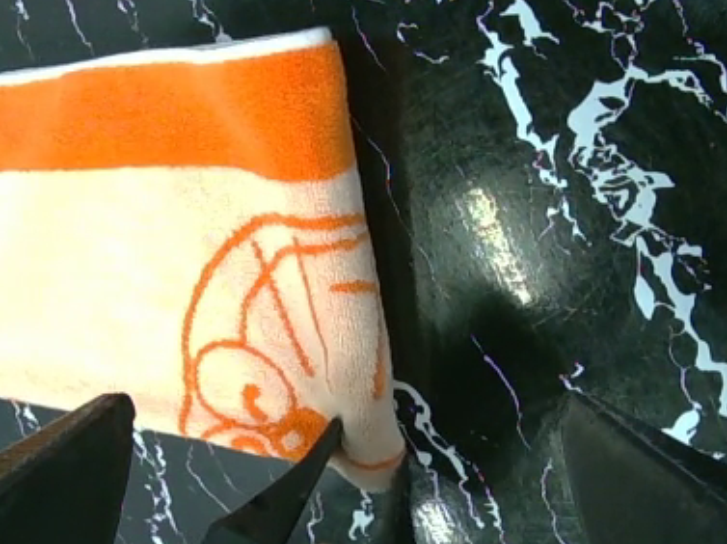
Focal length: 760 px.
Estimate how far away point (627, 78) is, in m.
0.248
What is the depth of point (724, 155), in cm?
24.2
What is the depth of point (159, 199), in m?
0.341
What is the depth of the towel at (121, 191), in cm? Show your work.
Actual size ≈ 18.5 cm
Opposite edges: (105, 57), (151, 427)
Apparent size = √((151 − 105)² + (427 − 57)²) = 373 px
Depth = focal length × actual size ÷ apparent size = 760 × 18.5 ÷ 373 = 37.7 cm
